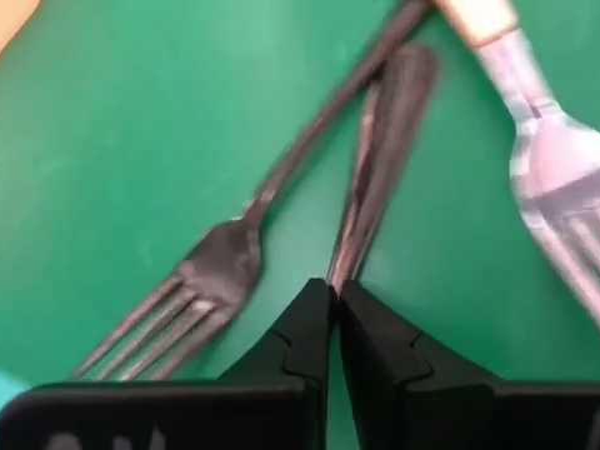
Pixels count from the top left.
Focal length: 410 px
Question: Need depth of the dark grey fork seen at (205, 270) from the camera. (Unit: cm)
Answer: 12.6 cm

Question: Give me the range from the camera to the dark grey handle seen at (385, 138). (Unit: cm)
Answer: 11.9 cm

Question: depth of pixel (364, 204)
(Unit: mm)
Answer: 116 mm

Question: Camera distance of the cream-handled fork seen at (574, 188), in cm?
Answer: 10.3 cm

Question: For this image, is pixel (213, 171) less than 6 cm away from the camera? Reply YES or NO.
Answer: NO

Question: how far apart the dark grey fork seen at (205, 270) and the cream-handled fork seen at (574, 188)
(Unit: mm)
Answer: 105 mm

